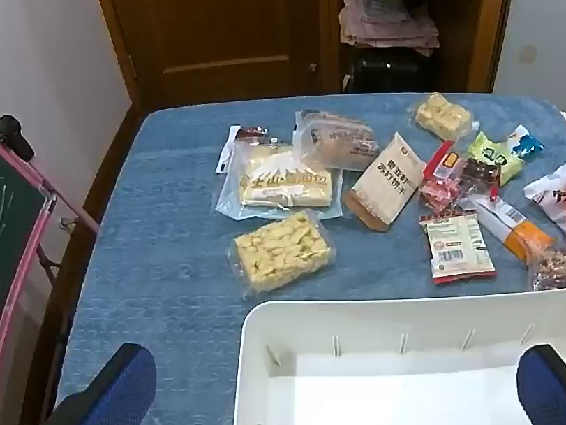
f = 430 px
- If the snacks stays put and the puffed bar is nudged so they touch, which way is the puffed bar nudged, left or right, as the camera sees it?
1: right
2: left
- 1
- If the two objects switched spots, which would shift right in the camera's view, the snacks or the puffed bar?
1: the puffed bar
2: the snacks
- 1
